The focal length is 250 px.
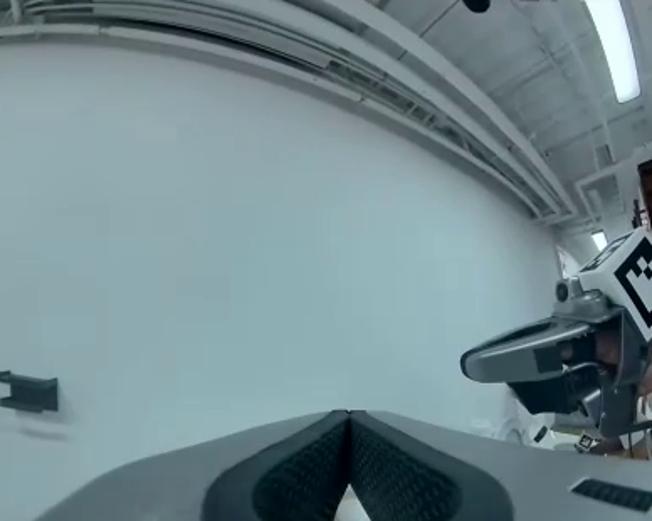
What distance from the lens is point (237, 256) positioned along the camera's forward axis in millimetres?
827

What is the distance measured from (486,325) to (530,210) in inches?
78.08

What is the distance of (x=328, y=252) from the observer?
99.4 cm

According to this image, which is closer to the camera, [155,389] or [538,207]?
[155,389]

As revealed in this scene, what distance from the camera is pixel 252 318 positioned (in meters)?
0.786

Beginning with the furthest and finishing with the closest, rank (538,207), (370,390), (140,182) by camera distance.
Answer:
(538,207) > (370,390) > (140,182)

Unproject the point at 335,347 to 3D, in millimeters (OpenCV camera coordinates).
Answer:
(32, 314, 881)

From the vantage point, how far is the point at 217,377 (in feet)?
2.229

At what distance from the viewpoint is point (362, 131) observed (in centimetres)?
133.6

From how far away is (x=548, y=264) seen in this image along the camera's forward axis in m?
2.344

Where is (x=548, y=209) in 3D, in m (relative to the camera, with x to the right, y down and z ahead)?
(2.499, -0.651, 2.286)

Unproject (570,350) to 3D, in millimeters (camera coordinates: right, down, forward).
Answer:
(184, 63, 135)

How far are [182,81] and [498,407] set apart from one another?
7.915 feet

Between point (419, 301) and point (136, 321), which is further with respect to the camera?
point (419, 301)

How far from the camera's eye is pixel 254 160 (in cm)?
96.7

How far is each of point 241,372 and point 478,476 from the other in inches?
31.06

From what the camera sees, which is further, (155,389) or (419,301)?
(419,301)

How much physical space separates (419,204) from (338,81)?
0.829 meters

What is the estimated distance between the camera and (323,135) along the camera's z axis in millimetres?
1185

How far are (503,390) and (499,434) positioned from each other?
66.2cm

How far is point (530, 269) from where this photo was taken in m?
1.970

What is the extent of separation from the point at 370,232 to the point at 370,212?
108mm

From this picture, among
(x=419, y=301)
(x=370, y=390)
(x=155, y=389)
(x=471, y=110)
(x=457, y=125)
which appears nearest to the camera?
(x=155, y=389)
